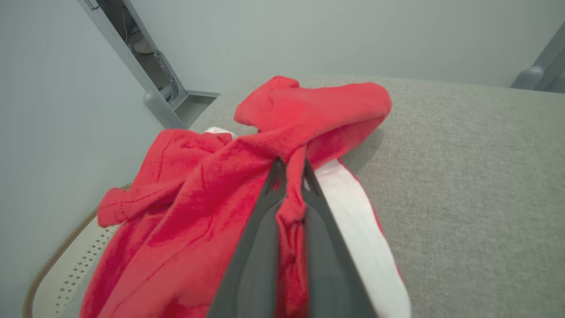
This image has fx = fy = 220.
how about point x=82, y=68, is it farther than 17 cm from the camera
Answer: Yes
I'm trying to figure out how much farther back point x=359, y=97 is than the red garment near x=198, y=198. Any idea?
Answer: Approximately 3.1 cm
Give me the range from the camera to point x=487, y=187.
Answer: Approximately 13.8 cm
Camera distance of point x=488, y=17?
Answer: Approximately 36.1 cm
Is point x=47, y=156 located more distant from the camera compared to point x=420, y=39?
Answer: No
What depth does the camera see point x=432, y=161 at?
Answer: Approximately 15.7 cm
